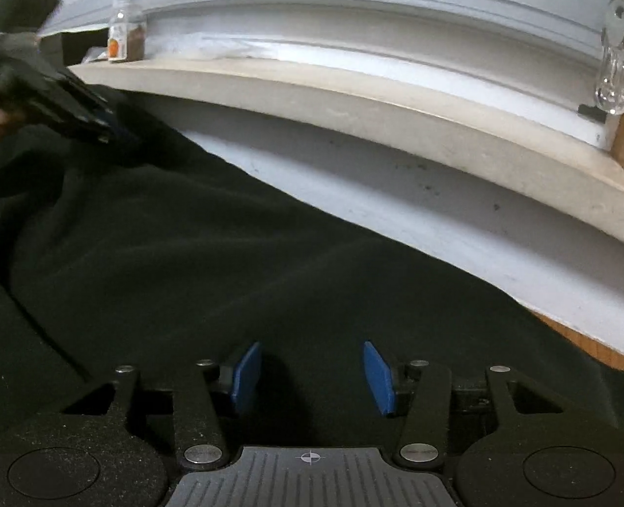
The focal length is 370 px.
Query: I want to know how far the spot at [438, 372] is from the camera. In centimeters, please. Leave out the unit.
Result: 8.7
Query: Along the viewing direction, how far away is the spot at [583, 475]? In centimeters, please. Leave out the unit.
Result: 4.3
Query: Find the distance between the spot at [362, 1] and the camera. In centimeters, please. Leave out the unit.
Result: 22.4
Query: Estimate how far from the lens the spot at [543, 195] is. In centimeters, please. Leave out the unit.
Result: 15.0
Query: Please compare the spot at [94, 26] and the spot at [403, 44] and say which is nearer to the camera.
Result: spot at [403, 44]
